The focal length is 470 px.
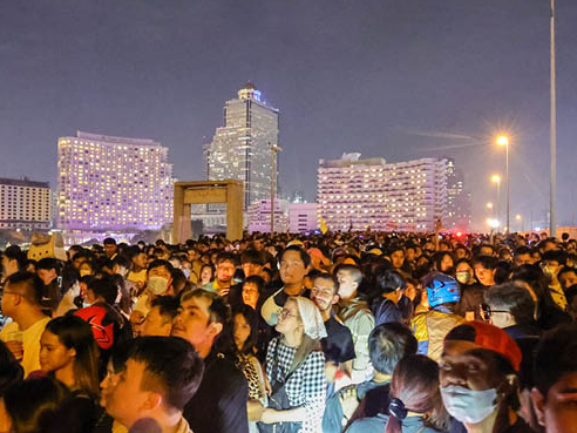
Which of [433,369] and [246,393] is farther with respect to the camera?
[246,393]

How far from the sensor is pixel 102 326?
14.2ft

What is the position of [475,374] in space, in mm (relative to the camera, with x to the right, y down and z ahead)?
(904, 768, 2238)

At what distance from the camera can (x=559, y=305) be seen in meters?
6.09

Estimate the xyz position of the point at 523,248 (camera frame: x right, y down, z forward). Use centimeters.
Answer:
(531, 73, 1043)

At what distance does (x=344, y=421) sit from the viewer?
336 cm

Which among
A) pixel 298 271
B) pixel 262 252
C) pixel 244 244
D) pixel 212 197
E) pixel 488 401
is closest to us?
pixel 488 401

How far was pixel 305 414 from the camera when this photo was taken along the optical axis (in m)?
3.51

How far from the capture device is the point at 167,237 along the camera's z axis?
111 feet

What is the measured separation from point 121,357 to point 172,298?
214cm

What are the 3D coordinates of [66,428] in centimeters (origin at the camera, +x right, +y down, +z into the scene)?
(-104, 100, 220)

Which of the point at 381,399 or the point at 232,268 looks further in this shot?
the point at 232,268

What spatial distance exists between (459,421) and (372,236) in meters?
26.0

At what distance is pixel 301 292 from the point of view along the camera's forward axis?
6.21 meters

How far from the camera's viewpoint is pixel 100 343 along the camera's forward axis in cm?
420

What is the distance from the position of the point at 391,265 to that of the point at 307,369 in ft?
14.7

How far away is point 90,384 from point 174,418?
136cm

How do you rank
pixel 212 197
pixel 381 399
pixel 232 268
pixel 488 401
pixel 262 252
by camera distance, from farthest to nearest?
pixel 212 197 > pixel 262 252 > pixel 232 268 > pixel 381 399 > pixel 488 401

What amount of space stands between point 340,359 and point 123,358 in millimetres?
2666

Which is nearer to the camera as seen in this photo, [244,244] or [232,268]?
[232,268]

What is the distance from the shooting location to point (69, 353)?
10.7 feet

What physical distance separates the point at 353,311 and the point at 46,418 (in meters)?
3.64

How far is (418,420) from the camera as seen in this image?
2.45 meters
